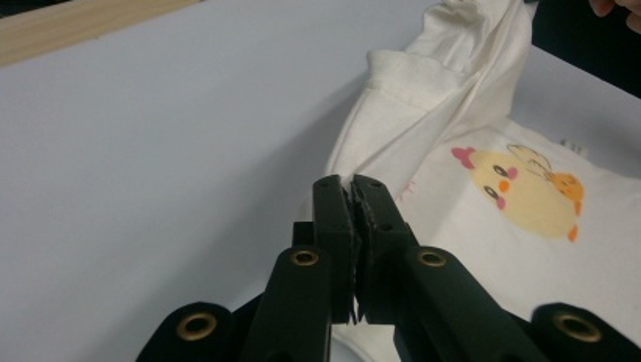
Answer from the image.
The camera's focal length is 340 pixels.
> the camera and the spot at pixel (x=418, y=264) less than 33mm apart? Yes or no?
No
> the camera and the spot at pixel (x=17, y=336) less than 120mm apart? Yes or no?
No
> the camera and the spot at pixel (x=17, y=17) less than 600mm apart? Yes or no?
Yes
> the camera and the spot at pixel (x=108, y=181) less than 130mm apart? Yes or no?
No
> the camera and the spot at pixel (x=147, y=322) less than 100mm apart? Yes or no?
No
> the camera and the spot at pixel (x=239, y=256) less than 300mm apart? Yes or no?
Yes
